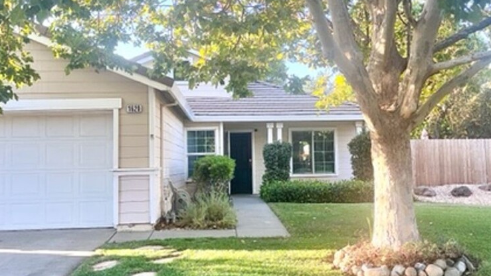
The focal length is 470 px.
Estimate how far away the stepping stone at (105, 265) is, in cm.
635.2
